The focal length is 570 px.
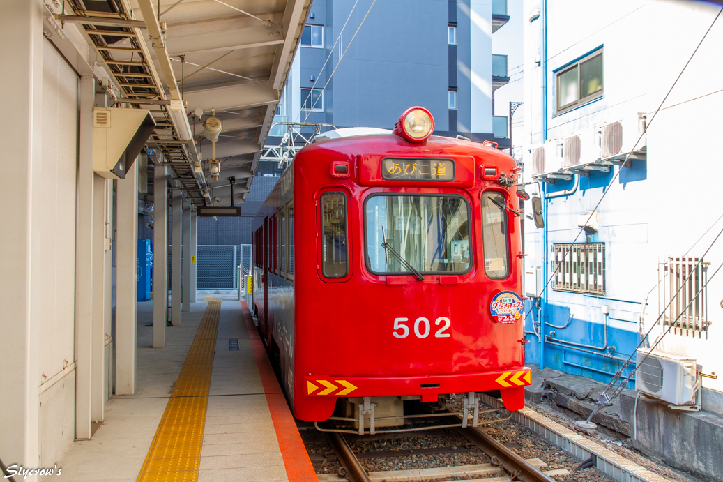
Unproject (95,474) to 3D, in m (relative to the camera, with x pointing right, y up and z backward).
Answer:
(-1.89, -1.66, -4.03)

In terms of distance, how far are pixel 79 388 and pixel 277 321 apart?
2633mm

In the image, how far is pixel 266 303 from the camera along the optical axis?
29.5 ft

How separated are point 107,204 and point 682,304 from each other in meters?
6.77

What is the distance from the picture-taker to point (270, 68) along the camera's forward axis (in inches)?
308

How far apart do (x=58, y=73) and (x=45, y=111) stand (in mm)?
479

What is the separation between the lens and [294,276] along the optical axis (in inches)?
198

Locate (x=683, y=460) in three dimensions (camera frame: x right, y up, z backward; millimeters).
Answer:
(3463, -2361, -6098)

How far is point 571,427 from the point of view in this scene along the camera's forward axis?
23.7ft

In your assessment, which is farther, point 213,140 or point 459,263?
point 213,140

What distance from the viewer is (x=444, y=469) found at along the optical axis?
190 inches

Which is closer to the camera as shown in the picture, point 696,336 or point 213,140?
point 696,336

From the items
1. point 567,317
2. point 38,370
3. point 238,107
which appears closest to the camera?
point 38,370

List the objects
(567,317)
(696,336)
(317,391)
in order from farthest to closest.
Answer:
(567,317) → (696,336) → (317,391)

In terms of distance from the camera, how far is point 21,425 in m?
3.18

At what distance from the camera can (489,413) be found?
21.9 ft

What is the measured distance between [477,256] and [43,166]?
349 centimetres

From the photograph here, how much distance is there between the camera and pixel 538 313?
433 inches

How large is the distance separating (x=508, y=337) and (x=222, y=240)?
69.9 ft

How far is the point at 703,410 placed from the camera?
250 inches

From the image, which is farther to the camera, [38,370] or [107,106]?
[107,106]

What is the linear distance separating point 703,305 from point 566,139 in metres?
4.04

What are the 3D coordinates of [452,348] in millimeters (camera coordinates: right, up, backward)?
(796, -936, -4941)
